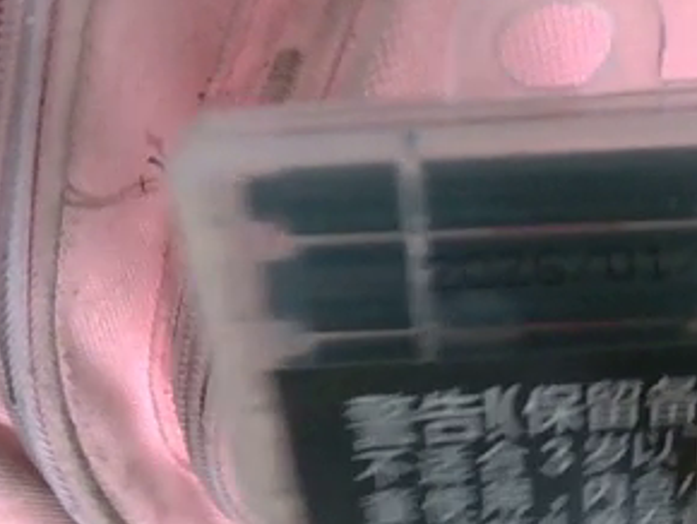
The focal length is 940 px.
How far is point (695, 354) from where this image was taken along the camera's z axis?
0.071 meters

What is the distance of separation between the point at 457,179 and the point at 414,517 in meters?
0.031

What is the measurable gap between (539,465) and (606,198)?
0.079 ft

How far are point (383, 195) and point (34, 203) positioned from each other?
9.2 cm

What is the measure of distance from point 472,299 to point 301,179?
0.015m

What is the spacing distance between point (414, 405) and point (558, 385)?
12 mm

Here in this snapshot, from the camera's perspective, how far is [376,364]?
73 millimetres

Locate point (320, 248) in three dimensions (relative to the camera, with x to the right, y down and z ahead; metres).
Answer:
(-0.002, -0.001, 0.069)

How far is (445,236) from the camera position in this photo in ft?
0.222

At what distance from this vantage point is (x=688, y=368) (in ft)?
0.234

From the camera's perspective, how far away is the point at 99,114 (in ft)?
0.465

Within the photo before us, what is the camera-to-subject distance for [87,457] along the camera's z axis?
16.2 centimetres

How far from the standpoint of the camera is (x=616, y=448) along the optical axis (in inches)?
2.96

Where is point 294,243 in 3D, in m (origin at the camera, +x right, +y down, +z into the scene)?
(-0.004, -0.001, 0.069)

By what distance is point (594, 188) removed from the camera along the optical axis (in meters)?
0.066

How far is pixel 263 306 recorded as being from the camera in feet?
0.234

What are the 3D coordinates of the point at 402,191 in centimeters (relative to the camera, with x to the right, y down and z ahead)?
(0.4, -0.5, 6.7)
